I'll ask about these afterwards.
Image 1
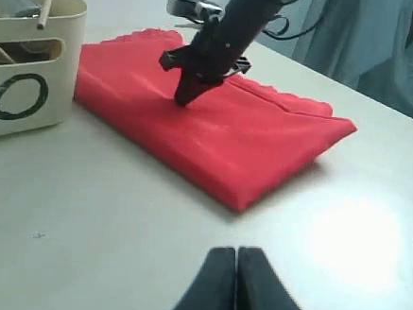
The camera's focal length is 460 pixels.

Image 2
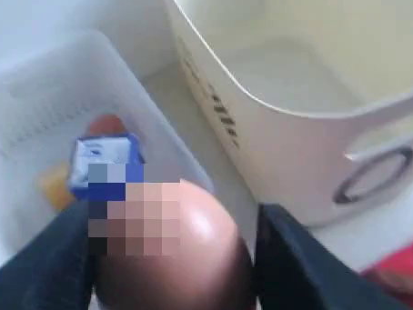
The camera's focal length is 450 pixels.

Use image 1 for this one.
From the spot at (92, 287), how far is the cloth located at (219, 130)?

30.1 centimeters

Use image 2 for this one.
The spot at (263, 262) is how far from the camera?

11.4 centimeters

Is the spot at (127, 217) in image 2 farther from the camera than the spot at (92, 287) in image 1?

No

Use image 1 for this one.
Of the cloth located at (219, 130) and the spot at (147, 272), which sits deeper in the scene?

The cloth located at (219, 130)

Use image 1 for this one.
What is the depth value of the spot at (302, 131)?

63.8 centimeters

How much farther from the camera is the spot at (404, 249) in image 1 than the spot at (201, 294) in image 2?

41.4 centimeters

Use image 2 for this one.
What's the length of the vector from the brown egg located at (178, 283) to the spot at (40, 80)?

35.2 centimeters

